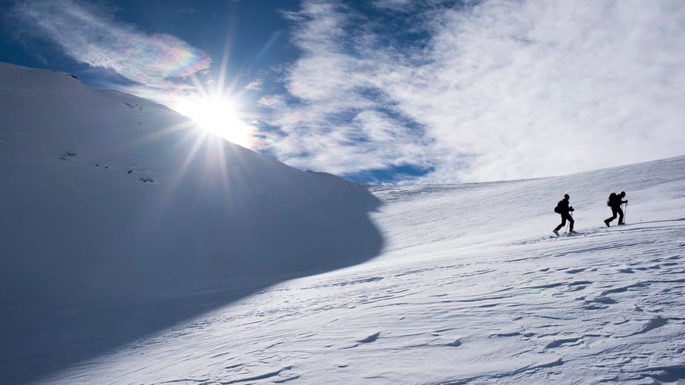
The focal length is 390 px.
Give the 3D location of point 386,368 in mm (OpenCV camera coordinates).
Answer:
(450, 1812, 4020)

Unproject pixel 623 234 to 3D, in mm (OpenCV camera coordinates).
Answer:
(6979, 1053, 9711)

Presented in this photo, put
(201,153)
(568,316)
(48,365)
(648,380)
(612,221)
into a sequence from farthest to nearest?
(201,153) → (612,221) → (48,365) → (568,316) → (648,380)

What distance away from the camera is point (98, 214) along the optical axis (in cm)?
2148

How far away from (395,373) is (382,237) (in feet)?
69.1

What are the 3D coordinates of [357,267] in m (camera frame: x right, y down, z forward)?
(0.61, 3.00, 15.62)

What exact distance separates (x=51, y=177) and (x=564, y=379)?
88.6 feet

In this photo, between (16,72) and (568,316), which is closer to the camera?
(568,316)

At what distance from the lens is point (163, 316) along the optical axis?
35.7ft

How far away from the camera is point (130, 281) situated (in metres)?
16.8

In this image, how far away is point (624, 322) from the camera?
167 inches

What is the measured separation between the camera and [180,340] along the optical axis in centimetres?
786

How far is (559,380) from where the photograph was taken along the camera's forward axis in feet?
10.7

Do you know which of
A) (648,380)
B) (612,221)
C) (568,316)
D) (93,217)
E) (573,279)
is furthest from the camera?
(93,217)

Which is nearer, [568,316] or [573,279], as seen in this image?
[568,316]

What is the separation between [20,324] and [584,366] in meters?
13.9

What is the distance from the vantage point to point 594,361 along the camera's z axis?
3.50 m

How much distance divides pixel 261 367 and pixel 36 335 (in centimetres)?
872

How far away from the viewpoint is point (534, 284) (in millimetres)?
6273

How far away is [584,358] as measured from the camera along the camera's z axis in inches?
141

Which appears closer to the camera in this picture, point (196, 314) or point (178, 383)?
point (178, 383)

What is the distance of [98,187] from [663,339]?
88.4ft

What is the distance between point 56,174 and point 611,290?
89.6 ft
